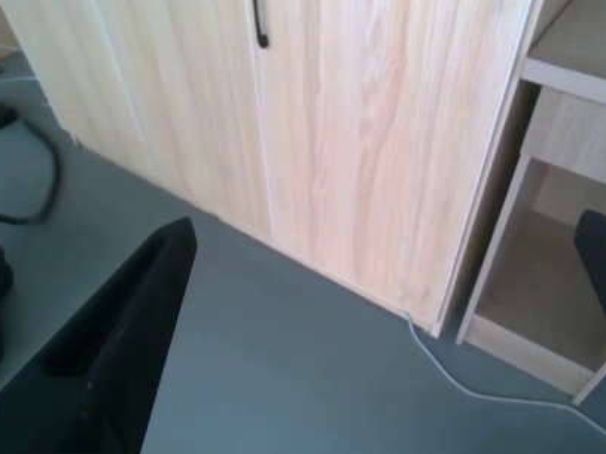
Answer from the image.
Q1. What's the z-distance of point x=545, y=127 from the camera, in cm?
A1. Approx. 59.0 cm

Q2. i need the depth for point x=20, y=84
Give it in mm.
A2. Approx. 1536 mm

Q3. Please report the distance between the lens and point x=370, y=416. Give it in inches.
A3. Approx. 34.9 in

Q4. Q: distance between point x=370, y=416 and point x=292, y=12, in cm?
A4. Approx. 68.3 cm

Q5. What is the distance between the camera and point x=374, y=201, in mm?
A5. Approx. 814 mm

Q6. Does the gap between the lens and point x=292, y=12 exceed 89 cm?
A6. No

